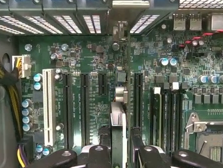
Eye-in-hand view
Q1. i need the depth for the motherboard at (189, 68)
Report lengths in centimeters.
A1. 23.0

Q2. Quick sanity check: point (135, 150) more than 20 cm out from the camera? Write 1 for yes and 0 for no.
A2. 0

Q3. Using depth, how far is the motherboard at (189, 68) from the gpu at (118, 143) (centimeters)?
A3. 14.2

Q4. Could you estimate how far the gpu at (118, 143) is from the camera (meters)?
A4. 0.134

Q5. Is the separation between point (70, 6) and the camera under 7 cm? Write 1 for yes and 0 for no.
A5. 0

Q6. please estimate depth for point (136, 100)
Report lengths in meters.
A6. 0.228

